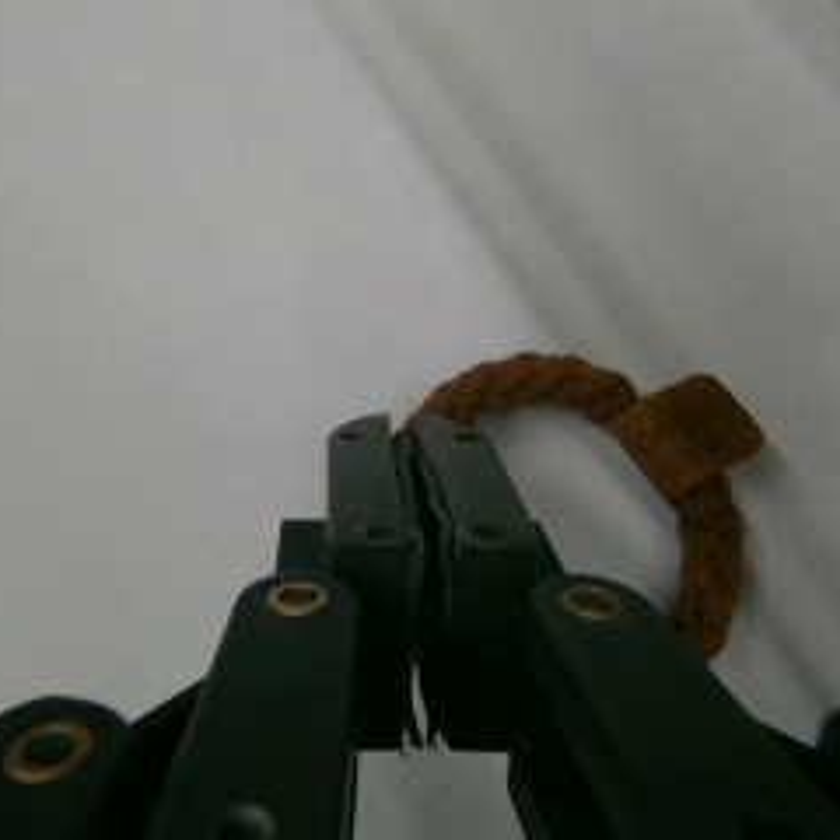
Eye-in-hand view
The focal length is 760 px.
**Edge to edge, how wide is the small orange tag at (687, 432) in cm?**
Somewhere near 1.7 centimeters.

